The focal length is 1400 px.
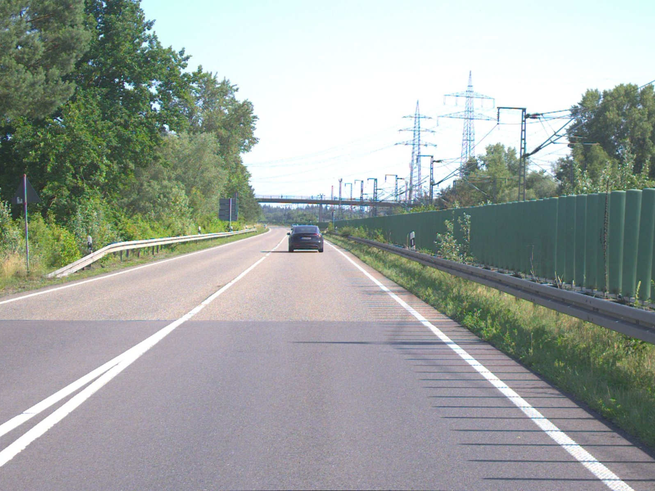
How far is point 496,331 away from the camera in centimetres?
1840

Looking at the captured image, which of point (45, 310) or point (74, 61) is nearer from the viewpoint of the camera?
point (45, 310)

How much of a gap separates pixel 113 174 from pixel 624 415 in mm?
48339

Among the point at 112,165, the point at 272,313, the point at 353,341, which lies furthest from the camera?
the point at 112,165

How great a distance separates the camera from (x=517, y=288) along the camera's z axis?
22.8 meters

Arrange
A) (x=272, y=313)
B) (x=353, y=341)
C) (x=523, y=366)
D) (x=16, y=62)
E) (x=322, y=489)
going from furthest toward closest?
1. (x=16, y=62)
2. (x=272, y=313)
3. (x=353, y=341)
4. (x=523, y=366)
5. (x=322, y=489)

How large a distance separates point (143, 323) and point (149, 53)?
4046cm

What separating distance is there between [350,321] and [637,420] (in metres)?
10.7

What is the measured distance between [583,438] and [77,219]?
4842cm

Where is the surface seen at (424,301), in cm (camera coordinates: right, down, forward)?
(183, 105, 2630)

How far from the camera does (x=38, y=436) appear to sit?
32.4 ft

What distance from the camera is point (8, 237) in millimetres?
41929

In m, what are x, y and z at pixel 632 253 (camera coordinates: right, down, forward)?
(3.51, 0.10, 16.16)

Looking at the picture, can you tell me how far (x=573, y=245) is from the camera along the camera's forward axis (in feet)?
64.0

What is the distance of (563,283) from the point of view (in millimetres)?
19913

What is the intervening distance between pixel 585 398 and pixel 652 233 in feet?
11.3

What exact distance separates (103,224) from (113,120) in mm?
8177

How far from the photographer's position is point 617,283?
16.7 m

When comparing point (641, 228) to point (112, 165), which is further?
point (112, 165)

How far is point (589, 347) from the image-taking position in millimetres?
15896

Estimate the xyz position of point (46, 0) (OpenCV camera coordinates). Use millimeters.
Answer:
(-7442, -6443, 37081)

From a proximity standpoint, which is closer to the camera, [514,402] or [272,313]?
[514,402]

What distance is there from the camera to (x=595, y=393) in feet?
40.3
